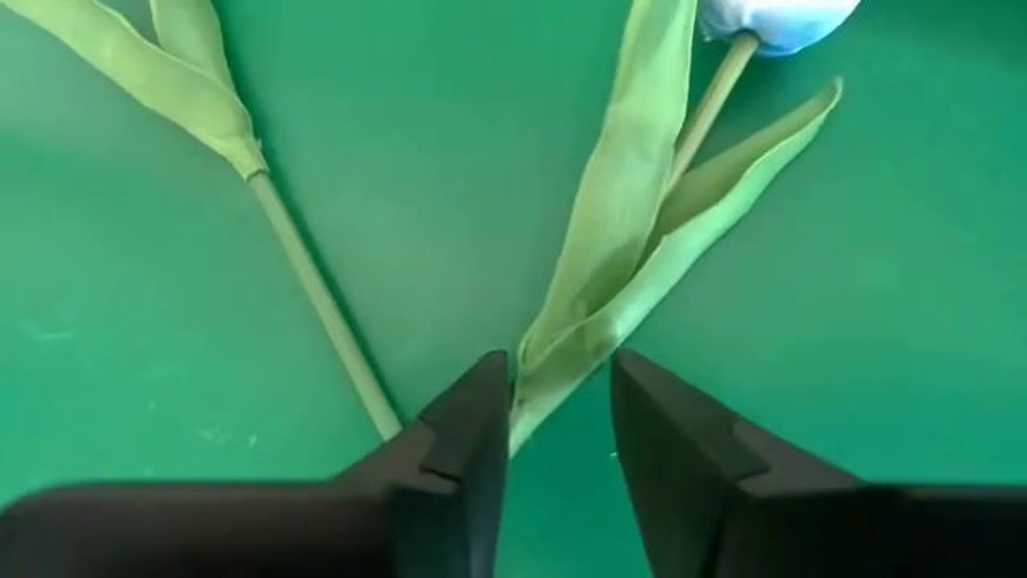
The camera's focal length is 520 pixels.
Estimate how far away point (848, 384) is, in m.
0.11
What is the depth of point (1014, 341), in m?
0.11
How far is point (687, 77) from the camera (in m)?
0.11
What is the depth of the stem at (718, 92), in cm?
10.7
